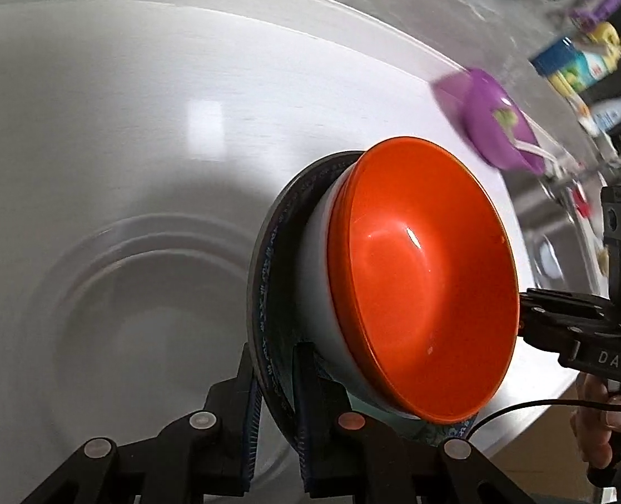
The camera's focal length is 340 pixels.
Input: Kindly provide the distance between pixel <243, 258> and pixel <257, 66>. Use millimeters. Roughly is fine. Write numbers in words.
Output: two hundred twenty-four millimetres
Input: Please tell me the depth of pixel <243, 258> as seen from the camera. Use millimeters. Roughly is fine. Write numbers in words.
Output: two hundred fifty-one millimetres
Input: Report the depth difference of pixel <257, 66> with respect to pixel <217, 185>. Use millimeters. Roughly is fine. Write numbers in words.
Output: seventy-one millimetres
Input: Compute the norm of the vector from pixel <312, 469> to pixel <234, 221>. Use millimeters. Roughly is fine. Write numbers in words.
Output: two hundred fourteen millimetres
